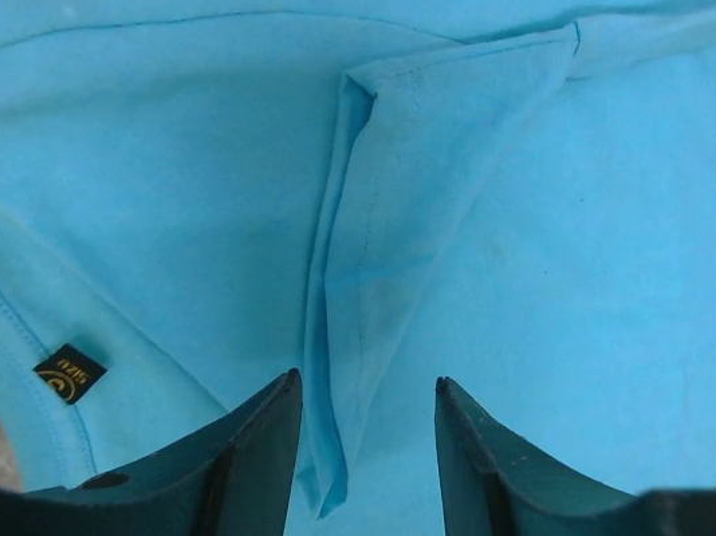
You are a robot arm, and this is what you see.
how wide would u say the small black label is
Use metres.
Roughly 0.015 m.
What's the z-distance of the small black label from the camera? Use metres.
Estimated at 0.162 m.
